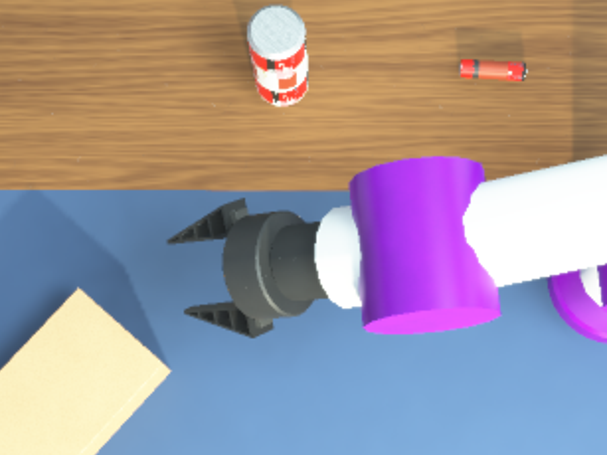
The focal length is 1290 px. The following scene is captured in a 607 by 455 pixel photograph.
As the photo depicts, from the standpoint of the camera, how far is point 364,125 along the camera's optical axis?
4.263 ft

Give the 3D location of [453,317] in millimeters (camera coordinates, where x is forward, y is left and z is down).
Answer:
(909, -107, 64)

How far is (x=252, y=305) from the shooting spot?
38.91 inches

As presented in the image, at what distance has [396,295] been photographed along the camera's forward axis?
88.1cm

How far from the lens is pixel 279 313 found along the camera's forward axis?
3.240ft

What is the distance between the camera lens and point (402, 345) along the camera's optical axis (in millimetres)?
1245

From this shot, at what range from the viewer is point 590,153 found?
1286 millimetres

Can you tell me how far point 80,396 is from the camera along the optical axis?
1188 millimetres

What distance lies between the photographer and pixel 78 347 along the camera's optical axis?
1199 mm

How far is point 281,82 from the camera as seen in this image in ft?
4.055
